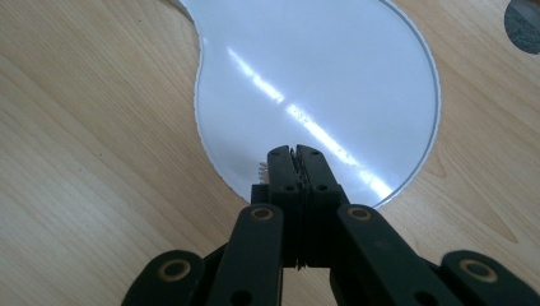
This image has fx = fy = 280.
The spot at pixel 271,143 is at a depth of nineteen centimetres.
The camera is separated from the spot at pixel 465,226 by twenty centimetres.
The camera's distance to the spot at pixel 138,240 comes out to twenty centimetres.
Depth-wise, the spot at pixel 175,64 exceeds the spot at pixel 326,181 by eleven centimetres.
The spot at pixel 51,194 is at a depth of twenty centimetres.
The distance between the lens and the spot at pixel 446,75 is twenty centimetres.
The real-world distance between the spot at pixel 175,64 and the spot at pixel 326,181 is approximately sixteen centimetres.
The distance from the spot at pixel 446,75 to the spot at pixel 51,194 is thirty centimetres.
